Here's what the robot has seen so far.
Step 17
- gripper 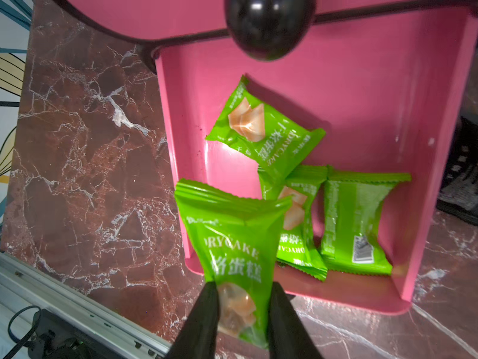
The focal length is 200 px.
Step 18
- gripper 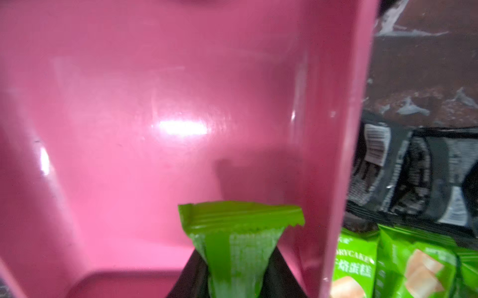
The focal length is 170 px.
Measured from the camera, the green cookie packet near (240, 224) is 6.3cm away.
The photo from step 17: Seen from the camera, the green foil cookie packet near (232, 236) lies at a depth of 8.1cm.
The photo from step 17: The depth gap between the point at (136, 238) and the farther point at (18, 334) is 6.4cm.
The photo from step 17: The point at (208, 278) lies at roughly 9.1cm from the camera.
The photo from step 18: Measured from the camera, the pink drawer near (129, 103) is 9.1cm away.
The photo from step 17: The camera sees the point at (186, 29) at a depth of 10.3cm.
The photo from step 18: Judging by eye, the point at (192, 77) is 8.6cm from the camera.
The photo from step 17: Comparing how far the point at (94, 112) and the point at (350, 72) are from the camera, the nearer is the point at (350, 72).
